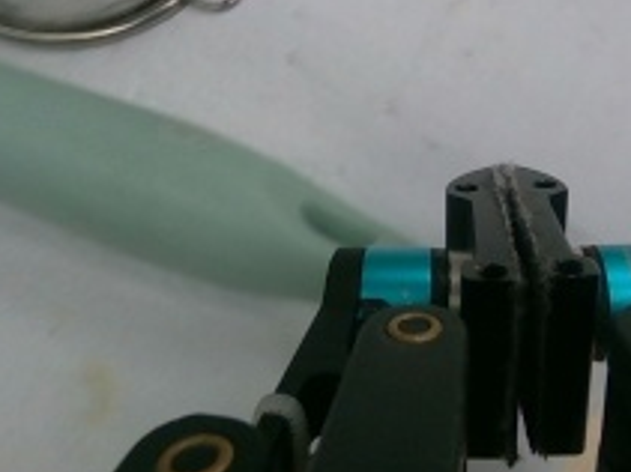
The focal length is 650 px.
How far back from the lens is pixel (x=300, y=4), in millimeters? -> About 145 mm from the camera.
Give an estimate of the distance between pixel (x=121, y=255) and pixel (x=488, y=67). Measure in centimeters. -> 8.3 cm or so.
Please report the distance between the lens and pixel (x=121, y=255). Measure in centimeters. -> Roughly 13.1 cm.
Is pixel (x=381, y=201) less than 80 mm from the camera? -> nope
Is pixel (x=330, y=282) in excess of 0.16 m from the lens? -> nope
